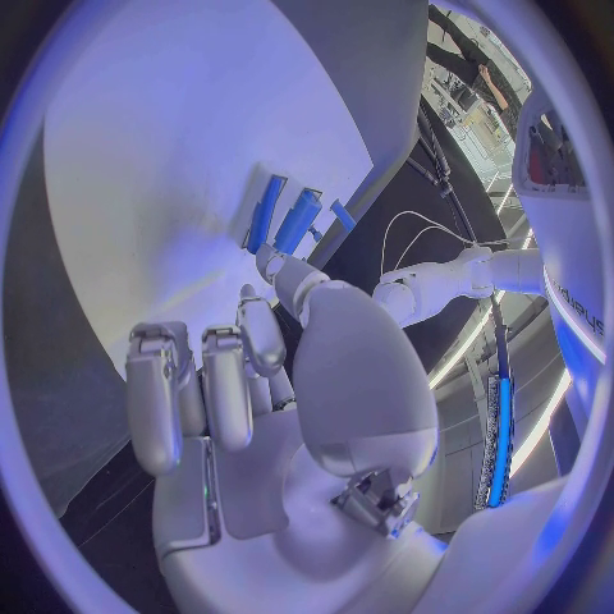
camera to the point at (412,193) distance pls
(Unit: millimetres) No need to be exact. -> 546 mm
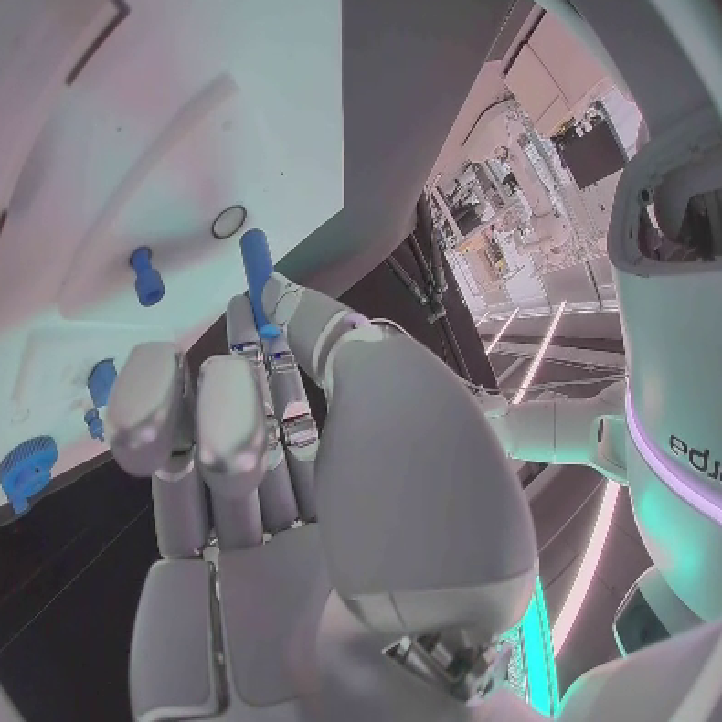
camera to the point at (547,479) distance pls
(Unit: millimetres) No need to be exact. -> 2711 mm
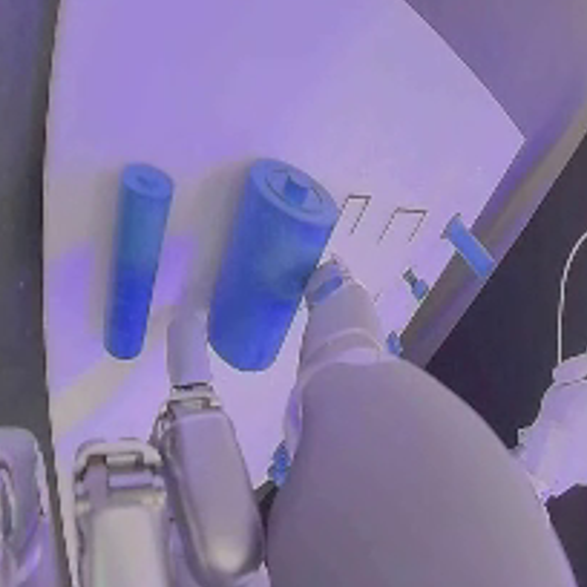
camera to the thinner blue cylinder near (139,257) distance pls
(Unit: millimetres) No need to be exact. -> 101 mm
